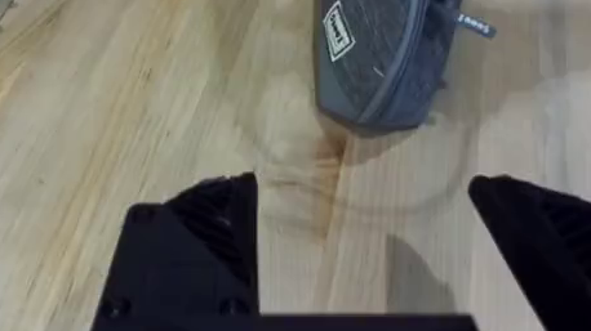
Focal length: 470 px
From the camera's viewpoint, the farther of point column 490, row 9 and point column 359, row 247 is point column 490, row 9.
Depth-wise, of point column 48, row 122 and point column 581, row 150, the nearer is point column 48, row 122.
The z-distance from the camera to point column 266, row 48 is 0.348 m.
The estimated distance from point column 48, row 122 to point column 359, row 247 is 0.215 m.
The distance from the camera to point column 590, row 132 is 0.365 m.
